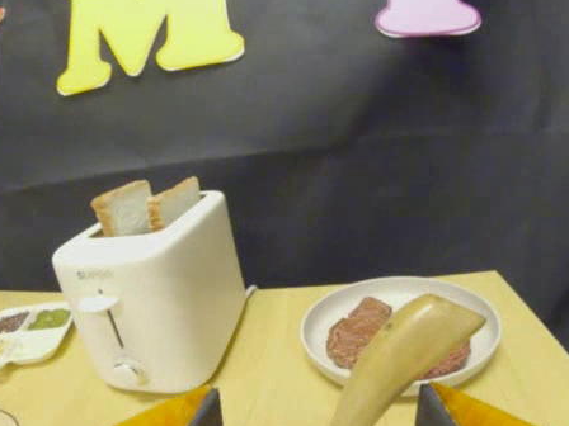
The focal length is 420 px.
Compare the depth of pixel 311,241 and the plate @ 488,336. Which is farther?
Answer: pixel 311,241
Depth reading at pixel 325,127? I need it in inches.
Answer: 23.7
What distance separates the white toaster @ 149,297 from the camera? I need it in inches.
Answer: 12.4
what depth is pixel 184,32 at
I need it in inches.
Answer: 23.7
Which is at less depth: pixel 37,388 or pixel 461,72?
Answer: pixel 37,388
